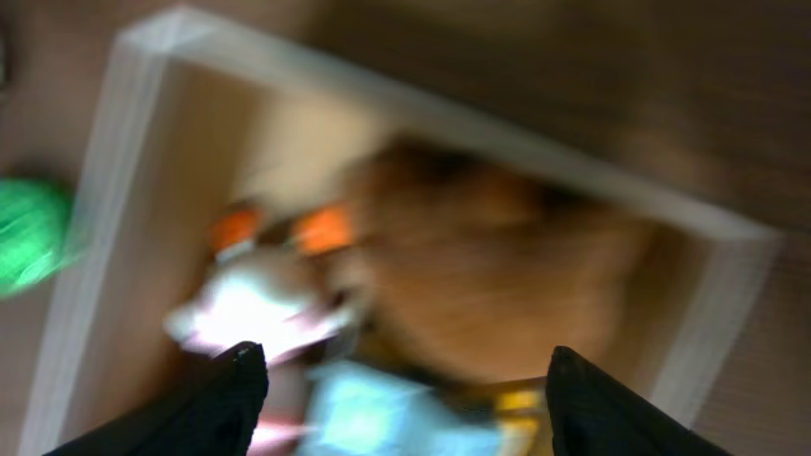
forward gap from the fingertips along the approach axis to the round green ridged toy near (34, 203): 119 mm
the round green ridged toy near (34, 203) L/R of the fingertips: left
